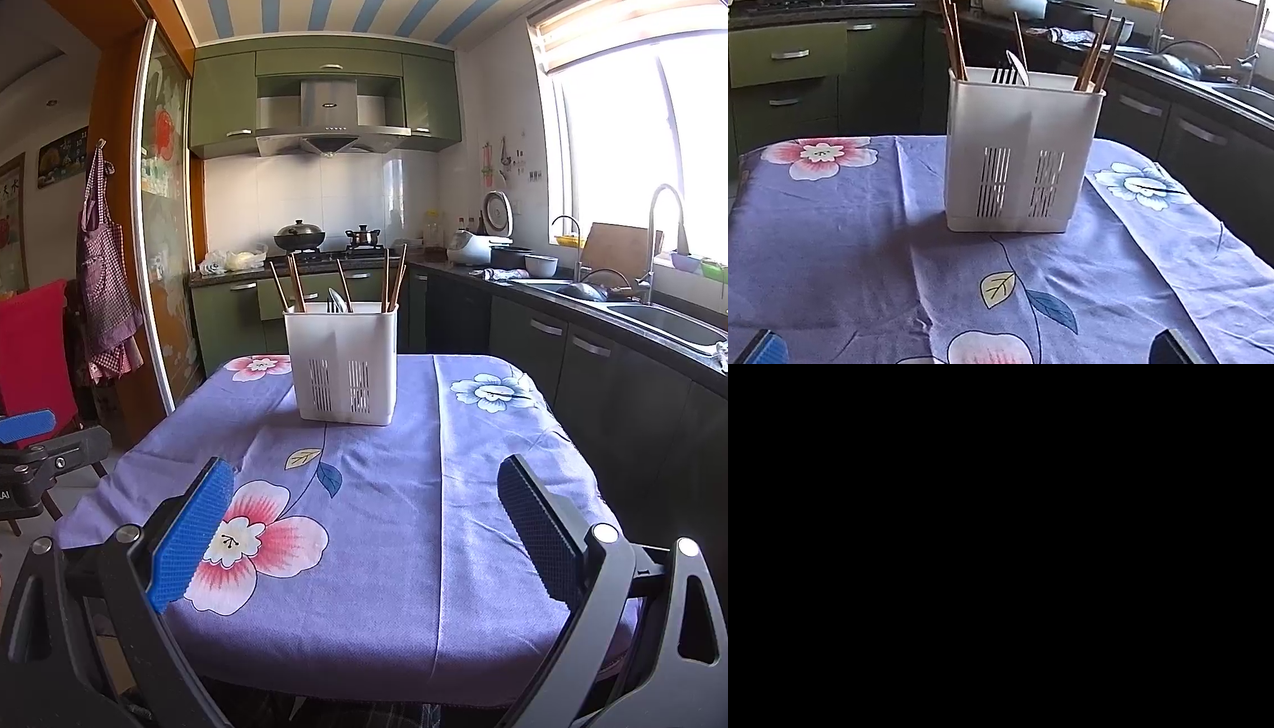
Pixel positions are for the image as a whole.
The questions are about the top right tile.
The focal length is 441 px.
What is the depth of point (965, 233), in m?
0.453
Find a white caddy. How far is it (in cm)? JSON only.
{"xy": [1020, 156], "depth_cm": 41.2}
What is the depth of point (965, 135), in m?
0.396
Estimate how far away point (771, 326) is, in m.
0.311
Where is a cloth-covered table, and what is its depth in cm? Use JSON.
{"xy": [843, 275], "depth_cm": 37.6}
